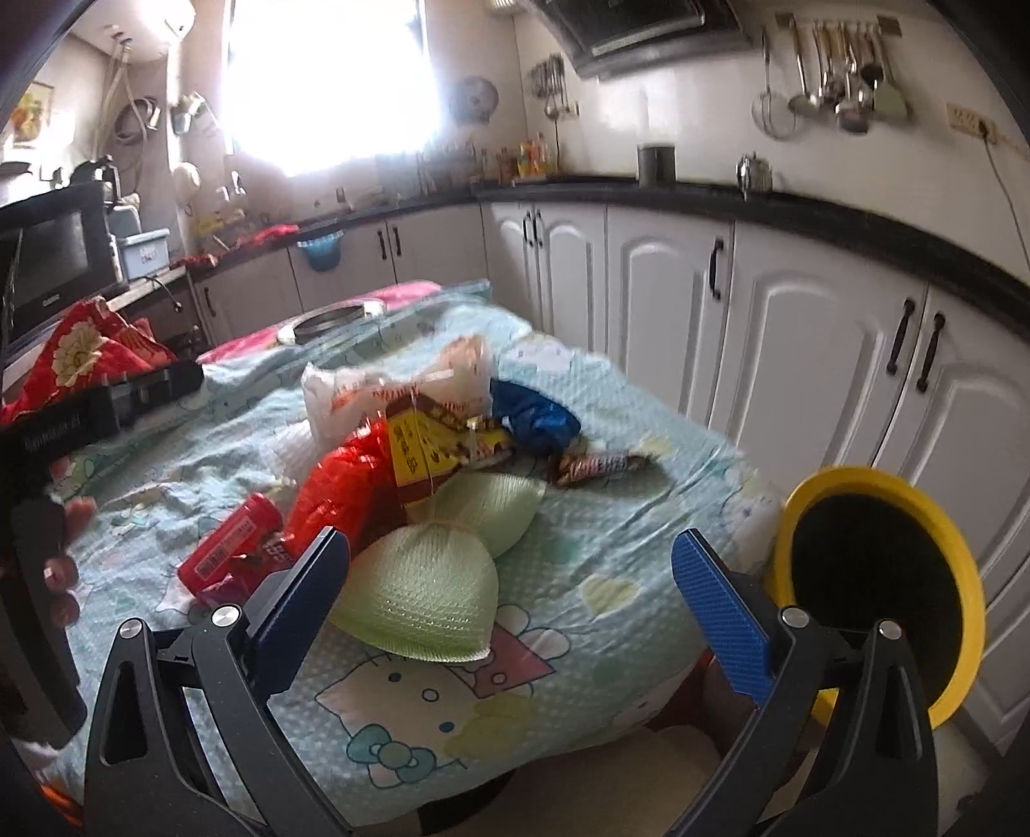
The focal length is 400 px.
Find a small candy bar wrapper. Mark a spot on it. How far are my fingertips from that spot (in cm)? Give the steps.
Where the fingertips would meet: pixel (515, 532), depth: about 12.9 cm
Small candy bar wrapper: pixel (613, 463), depth: about 25.7 cm
Forward = object depth - fingertip depth = 25.7 - 12.9 = 12.8 cm
Right of the fingertips: about 6.7 cm
Down from the fingertips: about -1.0 cm
Straight-line distance = sqrt(forward^2 + right^2 + down^2) = sqrt(12.8^2 + 6.7^2 + (-1.0)^2) = 14.5 cm
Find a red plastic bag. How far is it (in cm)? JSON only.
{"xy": [348, 492], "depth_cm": 18.2}
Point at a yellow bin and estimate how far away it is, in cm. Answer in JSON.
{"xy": [838, 553], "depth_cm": 29.8}
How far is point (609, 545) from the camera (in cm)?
21.3
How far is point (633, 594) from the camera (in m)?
0.19
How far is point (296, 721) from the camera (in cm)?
13.1
